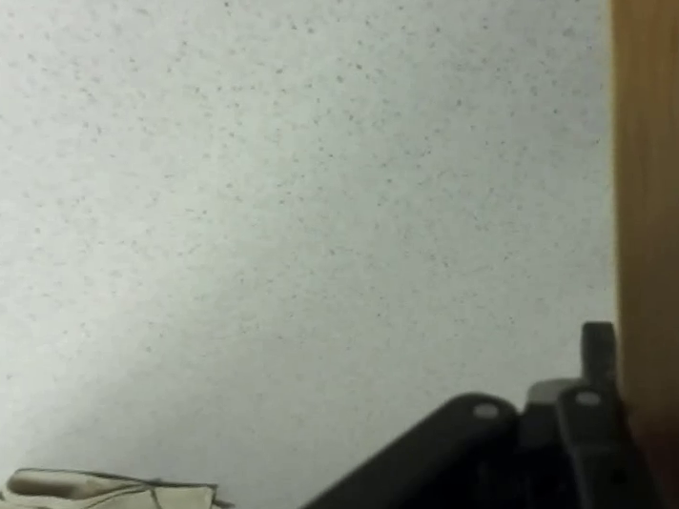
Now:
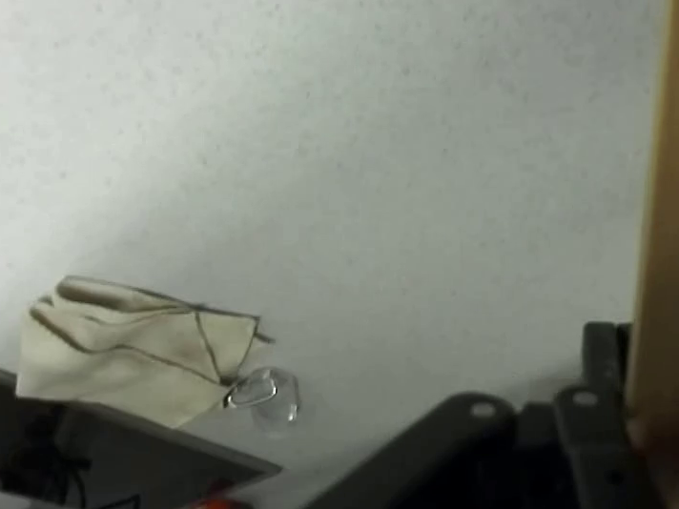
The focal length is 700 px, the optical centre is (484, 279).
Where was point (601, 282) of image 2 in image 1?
hidden
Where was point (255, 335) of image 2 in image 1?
[213, 503]
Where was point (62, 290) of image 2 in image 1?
[13, 484]
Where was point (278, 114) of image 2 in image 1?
[216, 302]
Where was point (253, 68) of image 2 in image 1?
[188, 265]
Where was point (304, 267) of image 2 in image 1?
[256, 433]
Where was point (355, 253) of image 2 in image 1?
[305, 414]
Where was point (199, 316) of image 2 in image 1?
[155, 492]
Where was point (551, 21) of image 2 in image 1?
[458, 199]
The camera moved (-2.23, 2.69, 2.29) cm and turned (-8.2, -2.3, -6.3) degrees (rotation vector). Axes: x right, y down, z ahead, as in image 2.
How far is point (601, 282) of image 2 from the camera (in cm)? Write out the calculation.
In image 1: hidden, so can't triangulate
Depth by eye ≈ 48.0 cm
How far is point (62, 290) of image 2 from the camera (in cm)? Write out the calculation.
In image 1: (13, 484)
Lens distortion: small
With the camera's turn undone = (13, 484) rotated by (8.2, 2.3, 6.3) degrees = (51, 327)
Parallax in y = 327 - 290 = 37 px
Pixels from centre = 327 - 279 = 48 px
Depth = (focal length × move down - pixels from centre × move ahead) / parallax = (700 × 2.69 - 48 × 2.29) / 37 = (1883 - 109.92) / 37 = 1773.08 / 37 = 47.9 cm
